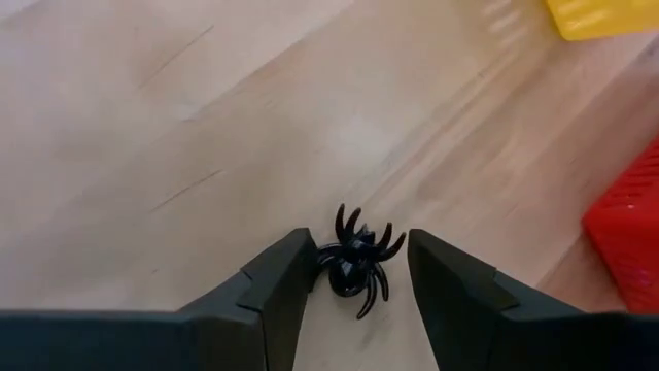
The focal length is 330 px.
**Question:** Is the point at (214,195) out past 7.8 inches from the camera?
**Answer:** Nope

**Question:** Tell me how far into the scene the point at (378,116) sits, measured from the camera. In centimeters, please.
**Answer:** 10.3

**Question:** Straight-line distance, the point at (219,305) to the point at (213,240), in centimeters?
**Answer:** 3.2

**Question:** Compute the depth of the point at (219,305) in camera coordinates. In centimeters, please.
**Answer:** 6.0

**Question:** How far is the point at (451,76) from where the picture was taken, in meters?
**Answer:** 0.110

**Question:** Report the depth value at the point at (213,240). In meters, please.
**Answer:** 0.089

